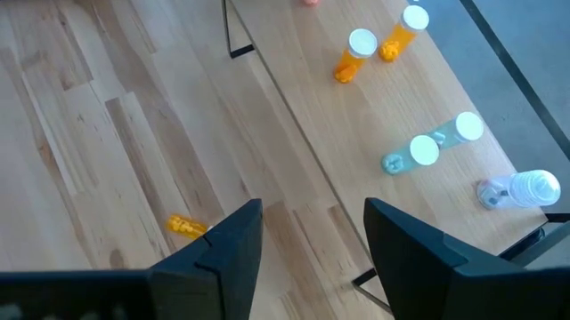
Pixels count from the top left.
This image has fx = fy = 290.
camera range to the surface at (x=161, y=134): 42.4 centimeters.
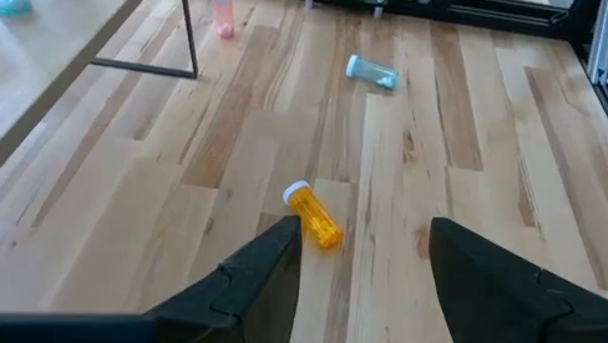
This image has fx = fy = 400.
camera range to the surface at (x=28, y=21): 28.8 centimeters.
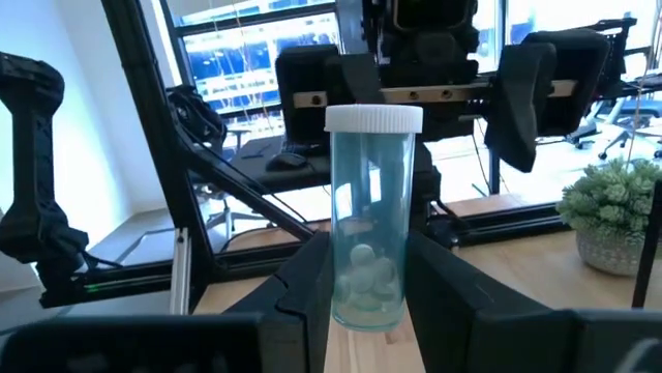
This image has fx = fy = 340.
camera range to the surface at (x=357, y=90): 17.7 centimeters.
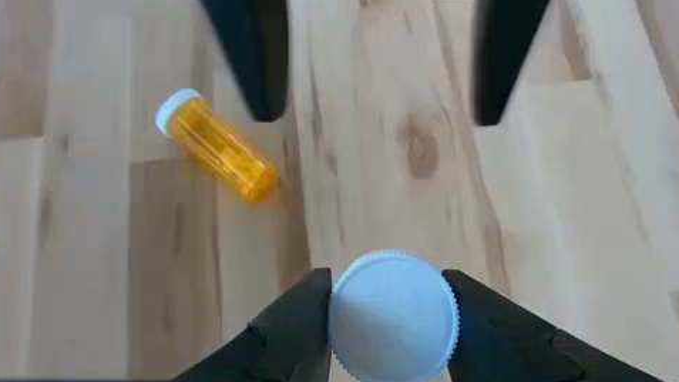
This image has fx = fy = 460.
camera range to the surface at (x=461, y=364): 8.8 centimeters.
